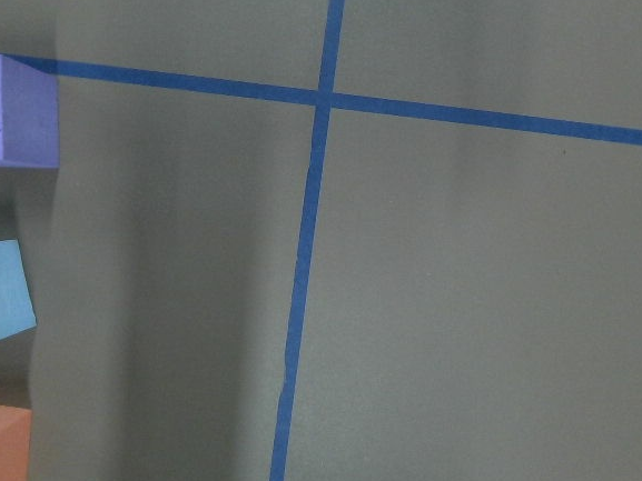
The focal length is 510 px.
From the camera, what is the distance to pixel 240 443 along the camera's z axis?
364 mm

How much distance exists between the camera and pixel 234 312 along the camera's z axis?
0.358 metres

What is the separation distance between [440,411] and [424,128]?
0.198m

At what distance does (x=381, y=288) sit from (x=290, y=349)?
76 millimetres

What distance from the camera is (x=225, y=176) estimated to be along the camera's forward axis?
1.153 ft

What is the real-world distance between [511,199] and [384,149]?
9.3cm

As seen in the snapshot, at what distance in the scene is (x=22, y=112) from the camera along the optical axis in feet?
1.023

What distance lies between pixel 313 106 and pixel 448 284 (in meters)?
0.154

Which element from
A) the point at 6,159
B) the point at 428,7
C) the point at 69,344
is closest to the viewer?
the point at 6,159

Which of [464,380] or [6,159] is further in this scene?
[464,380]

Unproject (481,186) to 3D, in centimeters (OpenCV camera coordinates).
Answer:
(10.9, -3.7, 34.8)

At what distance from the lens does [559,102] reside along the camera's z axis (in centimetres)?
34.3

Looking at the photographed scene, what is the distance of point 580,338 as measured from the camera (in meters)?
0.354

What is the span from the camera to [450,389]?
1.176ft

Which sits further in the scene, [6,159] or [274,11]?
[274,11]

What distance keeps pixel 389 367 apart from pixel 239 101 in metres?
0.210

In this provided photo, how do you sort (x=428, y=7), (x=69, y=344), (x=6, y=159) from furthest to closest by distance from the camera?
(x=69, y=344) → (x=428, y=7) → (x=6, y=159)

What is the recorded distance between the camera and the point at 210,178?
35.2 cm

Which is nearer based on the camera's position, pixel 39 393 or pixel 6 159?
pixel 6 159

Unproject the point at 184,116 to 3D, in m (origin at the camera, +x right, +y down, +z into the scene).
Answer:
(-0.093, -0.084, 0.349)

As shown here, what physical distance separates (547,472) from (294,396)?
18.8cm

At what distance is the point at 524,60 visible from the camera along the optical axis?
342 mm

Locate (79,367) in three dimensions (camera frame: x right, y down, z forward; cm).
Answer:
(-17.0, 9.0, 36.3)
